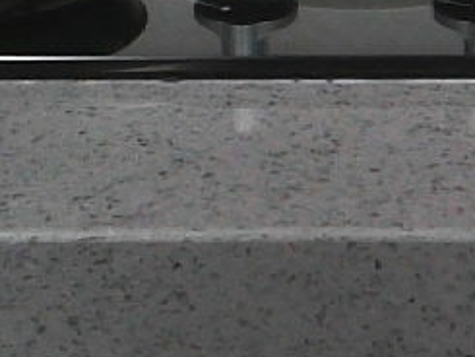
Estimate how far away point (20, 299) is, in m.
0.24
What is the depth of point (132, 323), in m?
0.24
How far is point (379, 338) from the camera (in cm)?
24.4
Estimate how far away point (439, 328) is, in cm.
24.2
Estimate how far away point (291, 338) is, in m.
0.24
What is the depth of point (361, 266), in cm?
23.5
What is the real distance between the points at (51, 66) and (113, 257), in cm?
10.0
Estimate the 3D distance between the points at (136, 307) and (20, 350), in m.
0.03
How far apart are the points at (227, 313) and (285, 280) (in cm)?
1.8
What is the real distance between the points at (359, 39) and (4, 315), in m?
0.64
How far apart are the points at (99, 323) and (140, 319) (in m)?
0.01
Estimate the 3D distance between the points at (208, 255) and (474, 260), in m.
0.07
